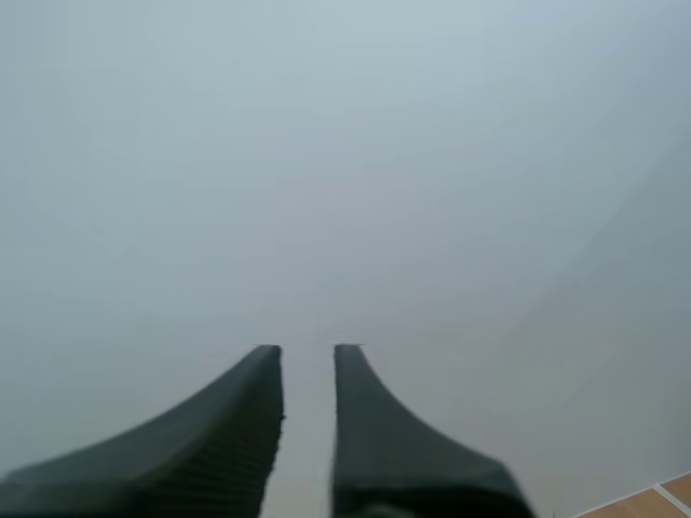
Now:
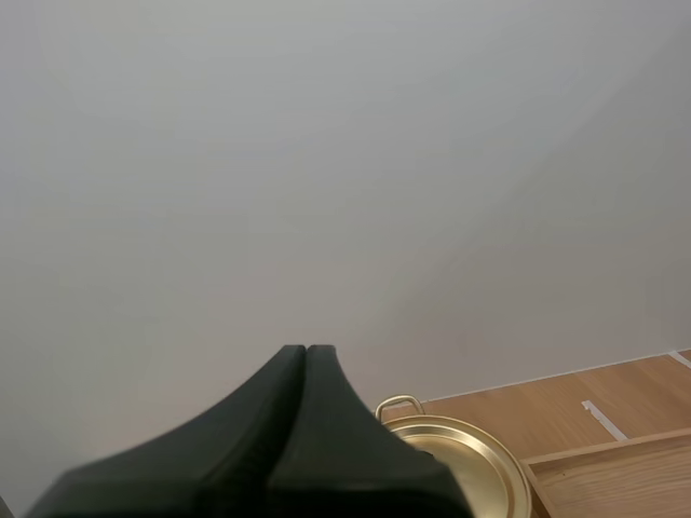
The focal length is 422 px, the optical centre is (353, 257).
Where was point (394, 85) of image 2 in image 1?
[366, 273]
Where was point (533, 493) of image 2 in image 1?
out of view
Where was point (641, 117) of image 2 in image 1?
[602, 274]
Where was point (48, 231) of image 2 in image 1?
out of view
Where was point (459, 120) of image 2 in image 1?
[433, 297]
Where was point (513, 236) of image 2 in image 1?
[496, 397]
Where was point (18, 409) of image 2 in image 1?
out of view
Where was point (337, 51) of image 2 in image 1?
[306, 248]
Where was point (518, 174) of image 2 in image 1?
[495, 339]
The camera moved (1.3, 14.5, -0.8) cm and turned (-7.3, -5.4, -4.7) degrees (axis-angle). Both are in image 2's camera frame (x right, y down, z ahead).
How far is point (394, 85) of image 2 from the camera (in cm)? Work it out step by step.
Same point in image 1: (366, 273)
Lens distortion: small
Corrected for the turn = (366, 273) rotated by (7.3, 5.4, 4.7) degrees = (407, 222)
Shift in y = 222 - 85 = 137 px
Pixels from centre = 222 - 257 = -35 px
Depth = (focal length · move down - pixels from centre · move ahead) / shift = (422 · 14.5 - (-35) · (-0.8)) / 137 = (6119 - 28) / 137 = 6091 / 137 = 44.5 cm
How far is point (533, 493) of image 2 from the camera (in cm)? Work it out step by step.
Same point in image 1: out of view, so can't triangulate
Depth by eye ≈ 39.4 cm
